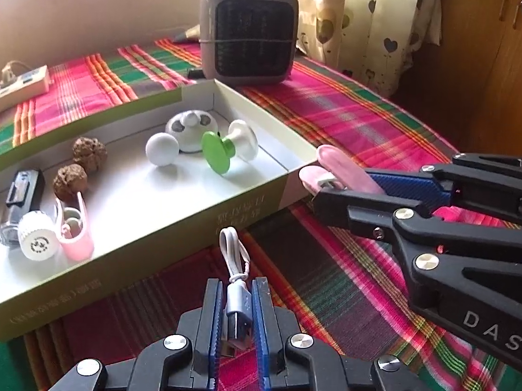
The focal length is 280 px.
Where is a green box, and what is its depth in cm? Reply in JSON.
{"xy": [107, 288], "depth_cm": 13.8}
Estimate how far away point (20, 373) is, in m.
0.105
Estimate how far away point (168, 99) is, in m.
0.243
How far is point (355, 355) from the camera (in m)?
0.132
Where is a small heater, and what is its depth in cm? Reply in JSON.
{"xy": [249, 35], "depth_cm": 27.7}
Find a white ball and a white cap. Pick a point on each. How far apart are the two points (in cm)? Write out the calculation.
White ball: pixel (162, 149), depth ≈ 20.6 cm
White cap: pixel (39, 243), depth ≈ 14.2 cm
Gap in the image plane ≈ 9.3 cm
Depth gap = 20.6 − 14.2 = 6.4 cm
Straight-line distance = √(gap in the image plane² + depth gap²) = √(9.3² + 6.4²) = 11.3 cm
